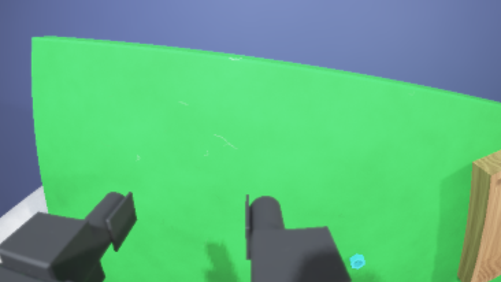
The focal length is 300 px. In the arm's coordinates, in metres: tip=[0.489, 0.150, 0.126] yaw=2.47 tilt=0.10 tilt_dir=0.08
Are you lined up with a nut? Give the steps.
Nut: at (357, 263)
Spot straight below the gripper: (222, 134)
Error right in the picture ~ 0.122 m
Error up in the picture ~ -0.131 m
Picture right, in the arm's axes = (cos(yaw), sin(yaw)) = (cos(2.47), sin(2.47)) = (-0.783, 0.622)
Picture up, in the arm's axes = (-sin(yaw), cos(yaw)) = (-0.622, -0.783)
Move = error right * picture right + error up * picture up = 0.122 * (-0.783, 0.622) + (-0.131) * (-0.622, -0.783) = (-0.014, 0.178) m
Goal = tip + move = (0.489, 0.150) + (-0.014, 0.178) = (0.475, 0.328) m
Distance to move = sqrt((-0.014)**2 + 0.178**2) = 0.179 m
Lined up (within 0.02 m)? 0.179 >= 0.02, so no
